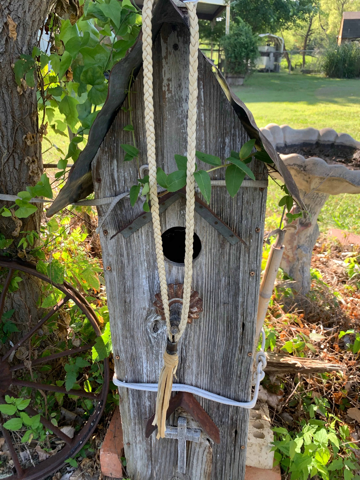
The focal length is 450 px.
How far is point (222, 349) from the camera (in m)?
0.577
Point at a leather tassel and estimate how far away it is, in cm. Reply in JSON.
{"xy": [165, 387], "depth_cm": 52.6}
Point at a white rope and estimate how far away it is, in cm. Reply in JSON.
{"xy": [208, 394], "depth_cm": 59.7}
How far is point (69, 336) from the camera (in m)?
0.802
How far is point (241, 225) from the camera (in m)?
0.503
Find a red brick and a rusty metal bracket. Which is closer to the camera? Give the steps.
Red brick: pixel (113, 448), depth: about 71.1 cm
Rusty metal bracket: pixel (198, 209), depth: about 48.6 cm
Compare the depths: 48.6 < 71.1
Closer: rusty metal bracket
